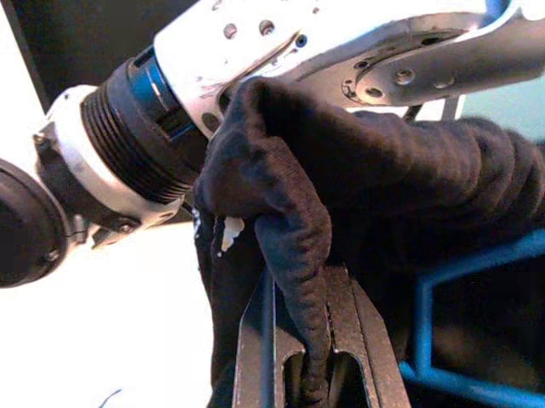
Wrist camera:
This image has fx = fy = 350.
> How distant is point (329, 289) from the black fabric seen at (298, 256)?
approximately 0.016 m
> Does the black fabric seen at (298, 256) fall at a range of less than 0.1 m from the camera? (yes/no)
yes
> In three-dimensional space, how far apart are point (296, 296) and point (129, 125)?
approximately 0.106 m
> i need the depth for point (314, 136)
approximately 0.071 m
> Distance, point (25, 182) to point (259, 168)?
approximately 0.123 m
